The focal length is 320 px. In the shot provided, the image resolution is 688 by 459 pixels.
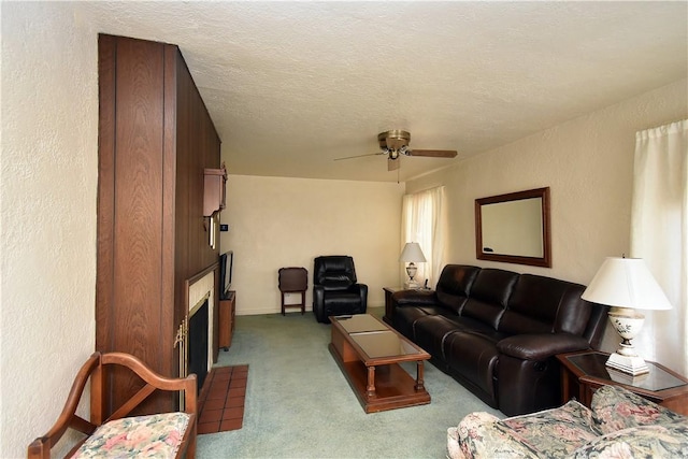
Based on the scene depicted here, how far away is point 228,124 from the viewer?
2928 mm

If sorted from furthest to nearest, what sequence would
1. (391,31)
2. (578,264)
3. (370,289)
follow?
(370,289), (578,264), (391,31)

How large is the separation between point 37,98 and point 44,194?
359 millimetres

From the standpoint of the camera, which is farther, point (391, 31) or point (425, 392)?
point (425, 392)

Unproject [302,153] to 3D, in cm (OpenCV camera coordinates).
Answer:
(-52, -95, 396)

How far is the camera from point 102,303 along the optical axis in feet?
5.28

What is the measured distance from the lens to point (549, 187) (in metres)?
3.04

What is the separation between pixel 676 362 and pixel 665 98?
5.77 feet

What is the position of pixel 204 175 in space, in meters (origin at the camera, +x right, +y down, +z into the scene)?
(-1.08, -0.42, 2.46)

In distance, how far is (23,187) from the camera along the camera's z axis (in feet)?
3.72

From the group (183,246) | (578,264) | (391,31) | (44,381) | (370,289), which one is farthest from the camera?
(370,289)

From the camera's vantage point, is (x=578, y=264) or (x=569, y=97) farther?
(x=578, y=264)

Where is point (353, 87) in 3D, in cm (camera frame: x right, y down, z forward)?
(6, -98, 219)

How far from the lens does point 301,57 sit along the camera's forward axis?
1.81m

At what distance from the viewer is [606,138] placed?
2521 mm

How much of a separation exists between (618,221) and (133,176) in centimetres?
331

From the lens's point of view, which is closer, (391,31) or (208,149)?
(391,31)

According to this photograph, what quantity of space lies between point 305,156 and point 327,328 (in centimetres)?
243

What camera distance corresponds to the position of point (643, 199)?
2.17 m

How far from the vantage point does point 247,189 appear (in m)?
5.46

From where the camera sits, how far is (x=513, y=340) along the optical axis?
91.4 inches

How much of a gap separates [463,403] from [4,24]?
3.29 m

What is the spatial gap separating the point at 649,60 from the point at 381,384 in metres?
2.88
